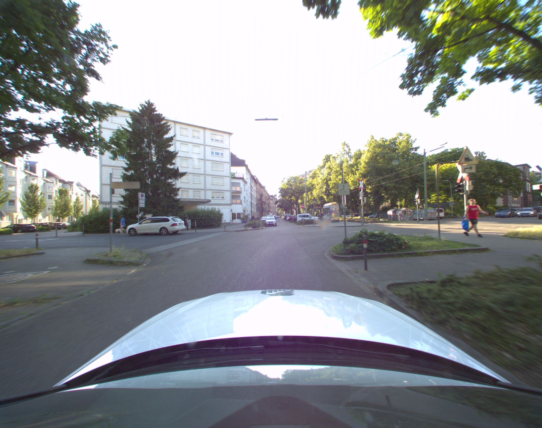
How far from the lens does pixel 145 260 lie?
7573 millimetres

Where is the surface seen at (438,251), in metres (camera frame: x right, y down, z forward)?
(5.25, 1.23, 6.52)

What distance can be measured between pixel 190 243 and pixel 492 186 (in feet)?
198

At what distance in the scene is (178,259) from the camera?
295 inches

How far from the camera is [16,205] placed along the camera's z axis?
37497 mm

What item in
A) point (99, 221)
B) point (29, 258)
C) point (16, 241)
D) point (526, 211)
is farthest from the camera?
point (526, 211)

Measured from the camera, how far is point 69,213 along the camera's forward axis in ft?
157

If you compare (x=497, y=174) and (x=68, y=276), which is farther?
(x=497, y=174)

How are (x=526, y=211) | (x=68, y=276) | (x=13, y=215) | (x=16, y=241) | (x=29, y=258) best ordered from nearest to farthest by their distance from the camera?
(x=68, y=276) → (x=29, y=258) → (x=16, y=241) → (x=526, y=211) → (x=13, y=215)

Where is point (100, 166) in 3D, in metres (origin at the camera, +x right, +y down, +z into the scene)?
(-26.76, -7.00, 31.13)

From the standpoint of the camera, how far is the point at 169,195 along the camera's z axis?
889 inches

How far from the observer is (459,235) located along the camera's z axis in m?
10.4

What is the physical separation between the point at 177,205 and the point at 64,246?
35.4 ft

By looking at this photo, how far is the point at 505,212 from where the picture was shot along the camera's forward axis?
3496 centimetres

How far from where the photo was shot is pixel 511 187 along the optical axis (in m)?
39.8

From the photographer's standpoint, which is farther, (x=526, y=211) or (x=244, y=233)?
(x=526, y=211)

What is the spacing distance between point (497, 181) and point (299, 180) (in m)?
40.8

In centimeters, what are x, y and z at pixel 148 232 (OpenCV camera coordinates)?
(-993, 156, 1591)

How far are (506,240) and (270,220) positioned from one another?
80.3ft

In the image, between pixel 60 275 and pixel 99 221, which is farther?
pixel 99 221

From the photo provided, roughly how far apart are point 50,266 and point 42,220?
6509cm

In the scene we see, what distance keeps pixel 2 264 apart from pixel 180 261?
5.46 metres

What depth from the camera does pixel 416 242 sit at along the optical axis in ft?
24.2
